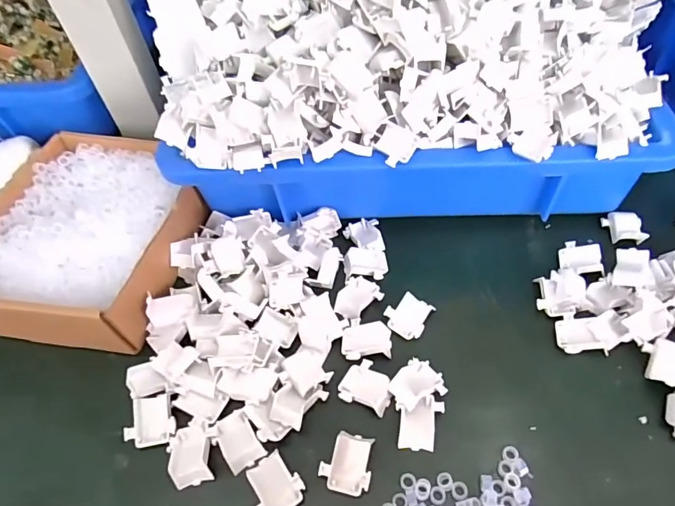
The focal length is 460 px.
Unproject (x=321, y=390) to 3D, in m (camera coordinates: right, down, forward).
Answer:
(-0.010, 0.089, 0.296)

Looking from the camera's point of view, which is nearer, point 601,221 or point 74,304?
point 74,304

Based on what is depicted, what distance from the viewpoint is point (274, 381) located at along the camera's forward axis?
0.29m

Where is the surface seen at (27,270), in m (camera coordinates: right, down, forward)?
(-0.214, 0.012, 0.334)

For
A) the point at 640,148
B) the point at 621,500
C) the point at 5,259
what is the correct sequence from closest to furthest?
the point at 621,500, the point at 640,148, the point at 5,259

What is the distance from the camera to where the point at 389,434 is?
0.916 feet

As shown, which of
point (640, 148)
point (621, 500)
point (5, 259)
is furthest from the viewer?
point (5, 259)

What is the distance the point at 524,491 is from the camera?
0.25 m

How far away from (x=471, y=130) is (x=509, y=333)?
0.14 meters

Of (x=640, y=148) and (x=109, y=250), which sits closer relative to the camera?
(x=640, y=148)

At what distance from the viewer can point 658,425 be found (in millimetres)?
265

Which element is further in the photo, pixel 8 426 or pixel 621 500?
pixel 8 426

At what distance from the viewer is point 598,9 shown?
32.1 centimetres

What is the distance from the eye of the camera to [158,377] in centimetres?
31.2

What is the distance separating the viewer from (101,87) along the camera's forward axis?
15.50 inches

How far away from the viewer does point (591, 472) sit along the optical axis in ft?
0.84

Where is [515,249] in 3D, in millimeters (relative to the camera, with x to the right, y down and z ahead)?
(143, -3, 357)

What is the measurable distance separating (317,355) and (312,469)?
2.81 inches

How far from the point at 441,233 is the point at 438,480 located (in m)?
0.19

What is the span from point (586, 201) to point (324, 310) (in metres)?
0.22

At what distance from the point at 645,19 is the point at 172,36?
1.216ft

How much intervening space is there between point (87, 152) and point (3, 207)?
0.243 feet

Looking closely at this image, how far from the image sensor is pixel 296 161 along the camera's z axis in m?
0.32
